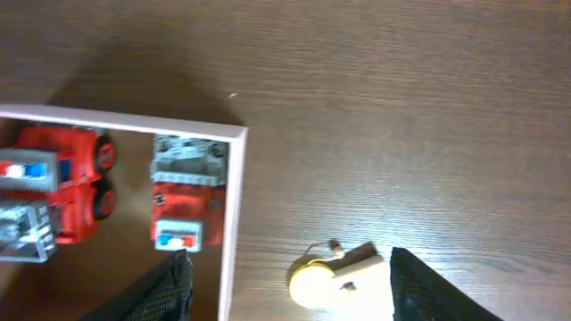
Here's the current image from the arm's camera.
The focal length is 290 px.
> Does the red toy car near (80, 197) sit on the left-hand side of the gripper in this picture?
yes
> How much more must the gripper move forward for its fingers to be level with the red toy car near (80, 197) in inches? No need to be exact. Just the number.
5
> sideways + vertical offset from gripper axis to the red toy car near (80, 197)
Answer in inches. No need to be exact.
left by 6, down by 2
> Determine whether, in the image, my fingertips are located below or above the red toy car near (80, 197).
below
